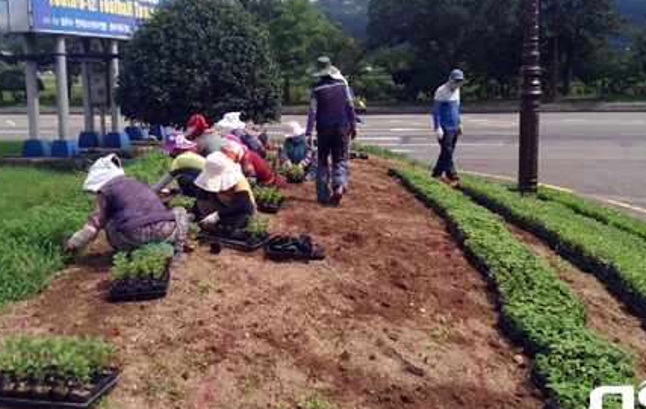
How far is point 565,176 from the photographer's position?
14.2 m

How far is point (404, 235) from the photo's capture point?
752 centimetres

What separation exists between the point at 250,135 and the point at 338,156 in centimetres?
136

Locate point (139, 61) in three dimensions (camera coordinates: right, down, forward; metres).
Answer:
(-3.55, -2.77, 14.09)

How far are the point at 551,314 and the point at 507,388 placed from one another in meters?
0.96

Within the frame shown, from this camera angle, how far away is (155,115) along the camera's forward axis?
14294 mm

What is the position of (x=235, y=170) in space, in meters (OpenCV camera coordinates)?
(-0.78, -0.30, 6.47)

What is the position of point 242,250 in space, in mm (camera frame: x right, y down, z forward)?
(-699, 402, 6364)

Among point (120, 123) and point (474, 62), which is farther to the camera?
point (474, 62)

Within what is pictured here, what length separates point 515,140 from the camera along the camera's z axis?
20104 millimetres

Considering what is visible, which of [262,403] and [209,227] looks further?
[209,227]

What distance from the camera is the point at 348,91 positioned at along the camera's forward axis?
9183 mm

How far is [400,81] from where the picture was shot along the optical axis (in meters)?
40.4

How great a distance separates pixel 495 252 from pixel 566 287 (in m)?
0.86

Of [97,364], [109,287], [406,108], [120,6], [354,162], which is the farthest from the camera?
[406,108]

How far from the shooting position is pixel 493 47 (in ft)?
125

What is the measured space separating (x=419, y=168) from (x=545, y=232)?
18.3 ft

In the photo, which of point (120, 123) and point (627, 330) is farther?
point (120, 123)

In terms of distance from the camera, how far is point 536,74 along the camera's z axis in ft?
35.5

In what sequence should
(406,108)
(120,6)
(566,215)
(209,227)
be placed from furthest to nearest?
(406,108) → (120,6) → (566,215) → (209,227)

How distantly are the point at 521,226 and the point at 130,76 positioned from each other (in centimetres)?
859

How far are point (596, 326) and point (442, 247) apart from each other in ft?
6.33

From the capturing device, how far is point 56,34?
570 inches
